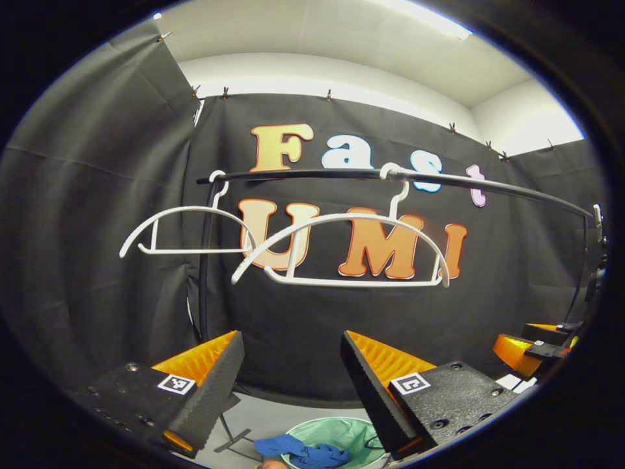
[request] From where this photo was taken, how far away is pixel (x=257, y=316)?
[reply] 34 inches
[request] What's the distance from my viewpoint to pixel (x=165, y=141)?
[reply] 27 inches
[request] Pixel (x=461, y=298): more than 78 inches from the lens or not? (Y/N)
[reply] N
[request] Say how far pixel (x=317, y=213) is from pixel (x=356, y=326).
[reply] 23 inches
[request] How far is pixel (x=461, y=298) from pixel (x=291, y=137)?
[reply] 48 inches
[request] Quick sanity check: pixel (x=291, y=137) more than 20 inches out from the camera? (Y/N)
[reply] Y
